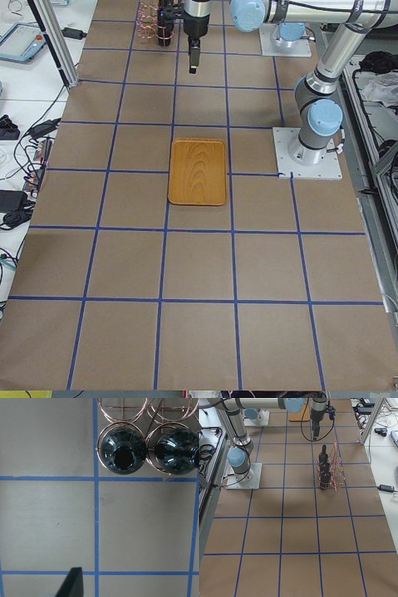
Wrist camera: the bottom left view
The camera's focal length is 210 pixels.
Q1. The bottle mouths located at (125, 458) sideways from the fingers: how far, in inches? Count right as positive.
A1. -0.6

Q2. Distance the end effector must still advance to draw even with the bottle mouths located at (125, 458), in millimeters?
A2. 74

